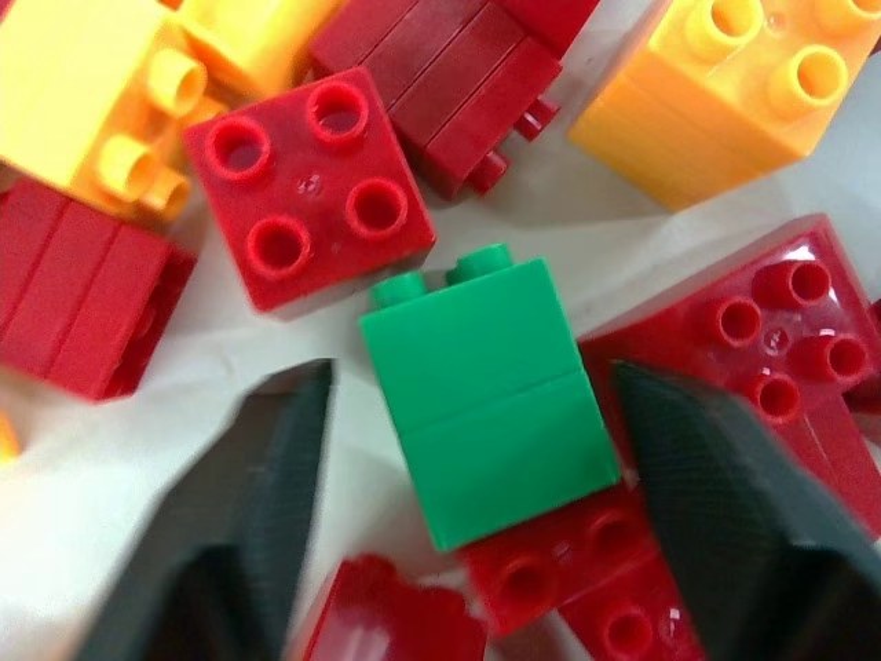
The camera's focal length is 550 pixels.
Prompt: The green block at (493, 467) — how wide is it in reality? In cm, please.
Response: 1.9 centimetres.

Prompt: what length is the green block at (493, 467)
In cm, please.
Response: 3.1 centimetres.

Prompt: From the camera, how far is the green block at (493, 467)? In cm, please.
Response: 8.7 centimetres.

